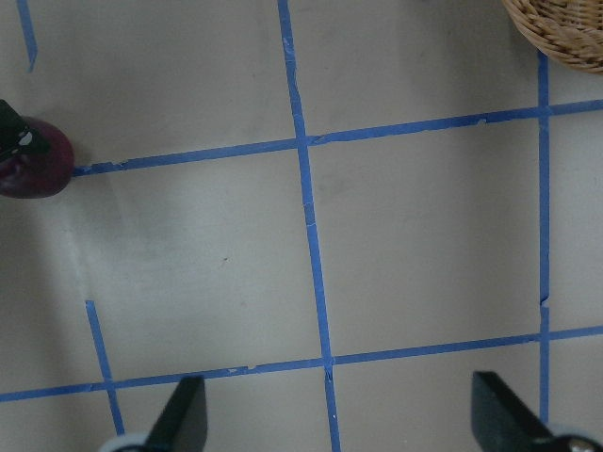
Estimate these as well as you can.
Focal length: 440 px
Need depth of the surface at (249, 331) from the camera.
a: 78.8 centimetres b: 47.3 centimetres c: 131.2 centimetres d: 28.4 centimetres
b

Let me check the distance from the surface at (572, 198) to the surface at (496, 86).
a: 49.5 centimetres b: 32.4 centimetres c: 21.2 centimetres d: 13.8 centimetres
d

Measured from the camera, is the surface at (401, 136) farther than the surface at (356, 404)?
a: Yes b: No
b

I need to know which is nearer the camera, the surface at (75, 346) or the surface at (496, 86).
a: the surface at (496, 86) b: the surface at (75, 346)
a

